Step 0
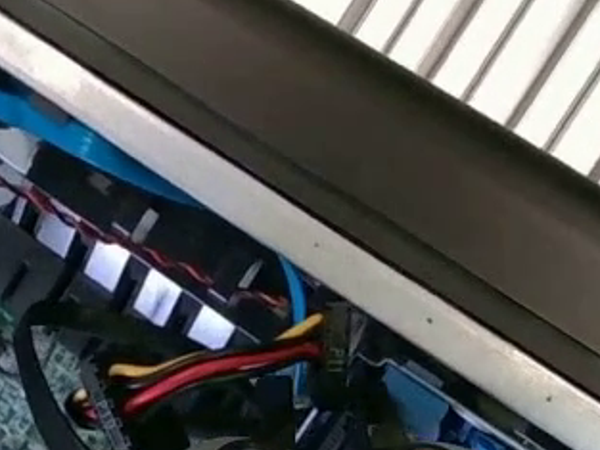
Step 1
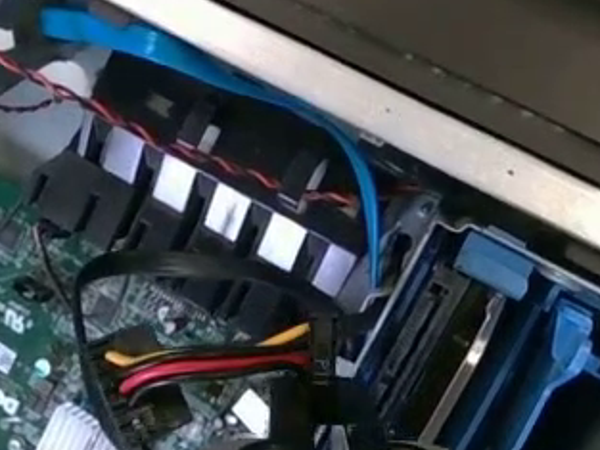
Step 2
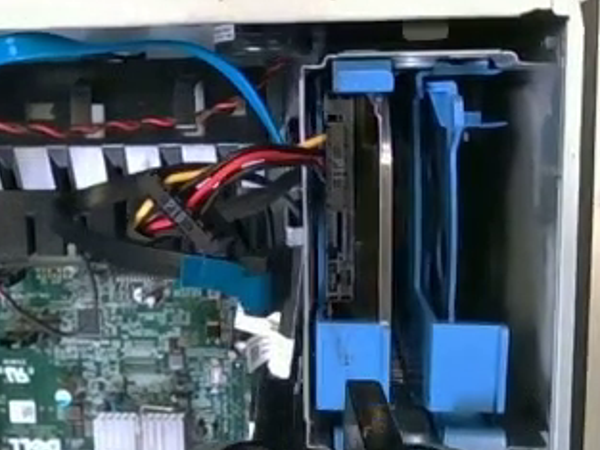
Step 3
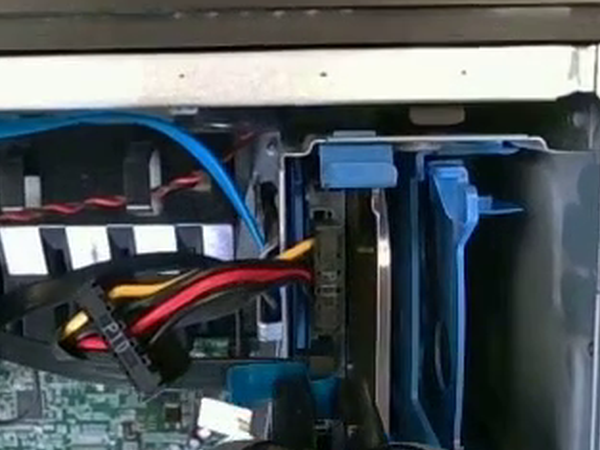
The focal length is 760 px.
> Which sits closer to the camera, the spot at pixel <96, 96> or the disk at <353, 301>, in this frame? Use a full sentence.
In the comparison between the spot at pixel <96, 96> and the disk at <353, 301>, the closer to the camera is the spot at pixel <96, 96>.
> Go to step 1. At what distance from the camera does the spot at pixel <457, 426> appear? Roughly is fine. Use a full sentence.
The spot at pixel <457, 426> has a depth from the camera of 22 cm.
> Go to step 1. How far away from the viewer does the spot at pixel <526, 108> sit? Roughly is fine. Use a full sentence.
Looking through the camera, the spot at pixel <526, 108> is about 16 cm away.
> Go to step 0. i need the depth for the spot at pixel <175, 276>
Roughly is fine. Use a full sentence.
The spot at pixel <175, 276> lies at roughly 23 cm from the camera.
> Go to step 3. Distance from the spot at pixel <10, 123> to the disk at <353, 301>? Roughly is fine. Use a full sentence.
The distance of the disk at <353, 301> from the spot at pixel <10, 123> is about 9 cm.
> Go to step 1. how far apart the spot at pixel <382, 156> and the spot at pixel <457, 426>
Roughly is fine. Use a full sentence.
Measured point to point, the spot at pixel <382, 156> and the spot at pixel <457, 426> are 8 cm apart.
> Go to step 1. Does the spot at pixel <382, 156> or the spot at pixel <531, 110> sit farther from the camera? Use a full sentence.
Looking at the spot at pixel <382, 156> and the spot at pixel <531, 110>, the one further back is the spot at pixel <382, 156>.
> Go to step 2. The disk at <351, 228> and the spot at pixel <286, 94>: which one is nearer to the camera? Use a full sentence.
Of the two, the disk at <351, 228> and the spot at pixel <286, 94>, the one nearest the camera is the disk at <351, 228>.
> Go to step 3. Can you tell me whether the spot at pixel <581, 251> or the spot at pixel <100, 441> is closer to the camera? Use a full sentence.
When the spot at pixel <581, 251> and the spot at pixel <100, 441> are compared by distance to the camera, the closer is the spot at pixel <581, 251>.
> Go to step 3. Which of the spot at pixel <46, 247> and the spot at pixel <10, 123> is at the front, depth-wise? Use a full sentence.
Between the spot at pixel <46, 247> and the spot at pixel <10, 123>, the one closer to the camera is the spot at pixel <10, 123>.
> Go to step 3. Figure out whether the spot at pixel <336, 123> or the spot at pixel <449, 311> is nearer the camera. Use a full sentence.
Checking the spot at pixel <449, 311> against the spot at pixel <336, 123>, the one with less depth is the spot at pixel <336, 123>.
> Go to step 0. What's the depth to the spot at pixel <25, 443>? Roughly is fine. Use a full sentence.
From where the picture was taken, the spot at pixel <25, 443> is about 34 cm away.
